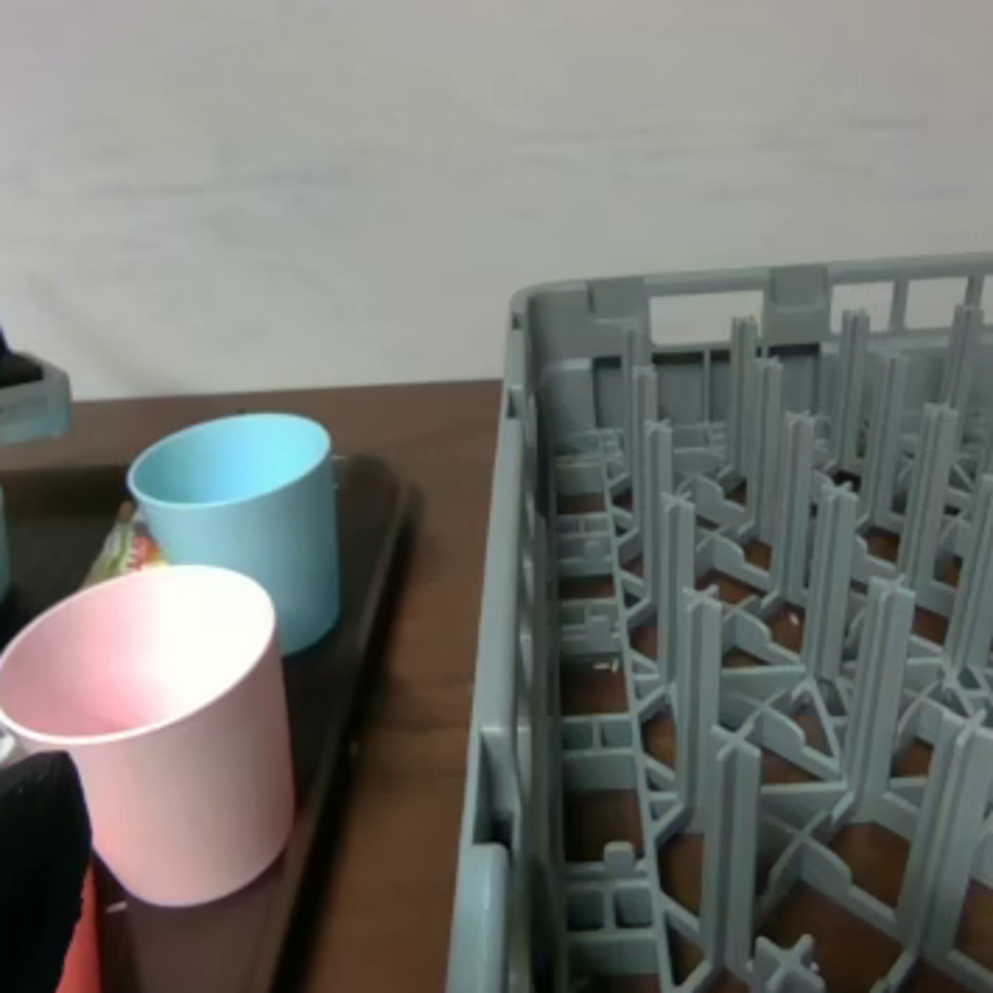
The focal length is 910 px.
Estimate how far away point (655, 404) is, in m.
0.479
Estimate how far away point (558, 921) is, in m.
0.249
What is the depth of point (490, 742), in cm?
19.8
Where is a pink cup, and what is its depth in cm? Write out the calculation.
Position in the image: (135, 683)
Endpoints: (88, 592), (276, 856)
Span in pixels = √((276 - 88)² + (856 - 592)²) = 324 px
Physical span ≈ 10.0 cm
Depth = focal length × physical span / span in pixels = 910 × 10.0 / 324 = 28.1 cm
